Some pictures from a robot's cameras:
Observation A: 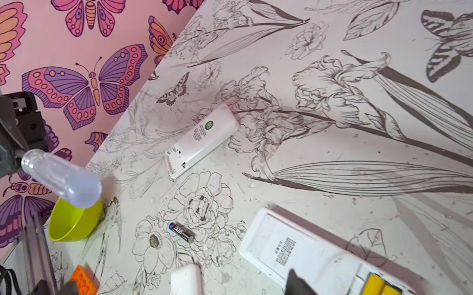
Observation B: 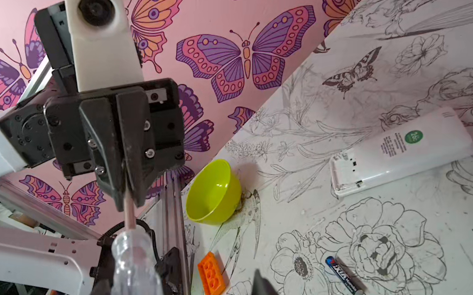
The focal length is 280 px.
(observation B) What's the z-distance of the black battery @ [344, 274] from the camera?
Approximately 30.8 cm
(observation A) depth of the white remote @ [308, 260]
Approximately 27.3 cm
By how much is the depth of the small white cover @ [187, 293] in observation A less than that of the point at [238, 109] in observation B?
36.2 cm
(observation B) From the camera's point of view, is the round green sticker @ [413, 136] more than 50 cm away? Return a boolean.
False
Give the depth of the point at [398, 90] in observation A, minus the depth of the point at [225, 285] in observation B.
-8.6 cm
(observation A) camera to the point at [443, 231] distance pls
Approximately 25.6 cm
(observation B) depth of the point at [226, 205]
Approximately 45.5 cm
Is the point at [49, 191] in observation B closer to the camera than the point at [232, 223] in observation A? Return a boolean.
False
